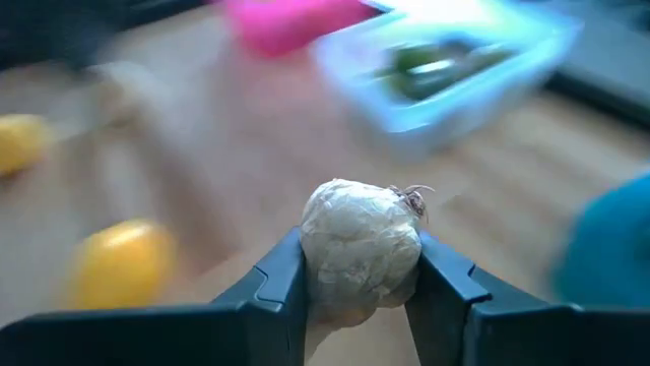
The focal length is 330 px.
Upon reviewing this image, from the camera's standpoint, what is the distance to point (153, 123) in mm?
339

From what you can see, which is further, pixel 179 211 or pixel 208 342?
pixel 179 211

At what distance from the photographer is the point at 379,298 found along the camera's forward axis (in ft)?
0.27

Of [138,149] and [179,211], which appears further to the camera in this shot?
[138,149]

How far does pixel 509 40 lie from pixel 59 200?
0.43m

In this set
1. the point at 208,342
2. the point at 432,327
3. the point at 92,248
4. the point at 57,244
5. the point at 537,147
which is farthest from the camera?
the point at 537,147

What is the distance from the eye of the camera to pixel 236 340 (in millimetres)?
35

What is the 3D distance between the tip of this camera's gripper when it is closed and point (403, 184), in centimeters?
16.3

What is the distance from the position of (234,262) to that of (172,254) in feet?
0.16

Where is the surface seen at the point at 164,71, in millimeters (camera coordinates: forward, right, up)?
(405, -206, 138)

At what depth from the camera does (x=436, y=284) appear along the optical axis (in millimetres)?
73

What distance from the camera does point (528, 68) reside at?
0.875ft

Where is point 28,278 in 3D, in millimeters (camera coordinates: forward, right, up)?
(232, -215, -67)

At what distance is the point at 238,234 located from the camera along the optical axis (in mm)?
245

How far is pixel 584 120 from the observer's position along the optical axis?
296mm

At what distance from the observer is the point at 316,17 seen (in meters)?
0.40

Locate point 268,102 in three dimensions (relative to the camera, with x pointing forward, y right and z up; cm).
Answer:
(34.9, -6.6, 8.6)

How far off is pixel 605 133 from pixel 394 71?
0.19 m

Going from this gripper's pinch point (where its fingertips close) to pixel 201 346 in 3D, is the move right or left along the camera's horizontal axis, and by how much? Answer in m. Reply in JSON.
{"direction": "left", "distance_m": 0.024}

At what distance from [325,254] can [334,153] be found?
21.6 centimetres

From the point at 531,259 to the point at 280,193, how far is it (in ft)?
0.60

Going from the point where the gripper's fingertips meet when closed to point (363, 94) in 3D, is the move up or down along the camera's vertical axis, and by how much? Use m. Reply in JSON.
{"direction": "up", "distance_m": 0.088}

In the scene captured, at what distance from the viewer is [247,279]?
0.225 feet

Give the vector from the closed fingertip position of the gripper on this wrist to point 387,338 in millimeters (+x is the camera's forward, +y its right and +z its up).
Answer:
(82, 22, -71)

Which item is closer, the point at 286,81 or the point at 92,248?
the point at 92,248

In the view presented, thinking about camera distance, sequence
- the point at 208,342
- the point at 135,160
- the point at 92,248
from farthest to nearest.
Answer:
the point at 135,160, the point at 92,248, the point at 208,342

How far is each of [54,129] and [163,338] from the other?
0.42 metres
